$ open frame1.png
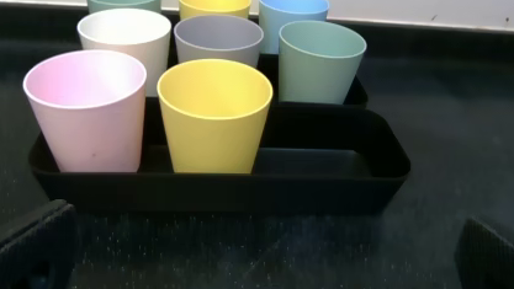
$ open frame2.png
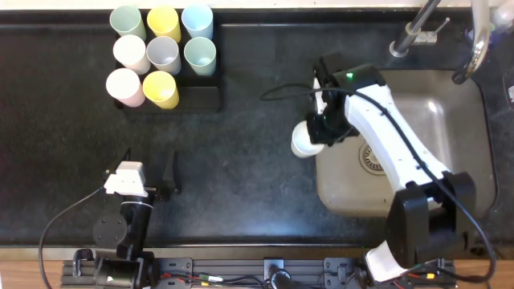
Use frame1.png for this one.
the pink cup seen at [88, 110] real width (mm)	65
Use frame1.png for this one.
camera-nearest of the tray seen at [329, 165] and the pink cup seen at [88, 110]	pink cup
